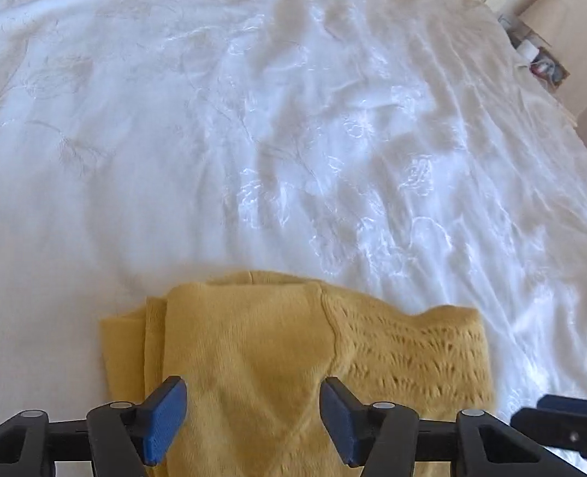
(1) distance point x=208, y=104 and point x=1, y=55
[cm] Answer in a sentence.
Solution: It's about 18 cm.
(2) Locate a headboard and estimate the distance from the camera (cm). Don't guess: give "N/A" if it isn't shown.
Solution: N/A
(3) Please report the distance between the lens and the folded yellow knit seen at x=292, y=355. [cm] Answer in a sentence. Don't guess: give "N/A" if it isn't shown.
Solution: It's 19 cm away.
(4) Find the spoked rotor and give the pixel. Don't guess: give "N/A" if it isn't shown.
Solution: N/A
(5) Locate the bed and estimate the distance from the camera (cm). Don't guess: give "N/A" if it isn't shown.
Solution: x=95, y=148, 24 cm
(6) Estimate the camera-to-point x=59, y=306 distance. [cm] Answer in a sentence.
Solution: The depth is 18 cm.
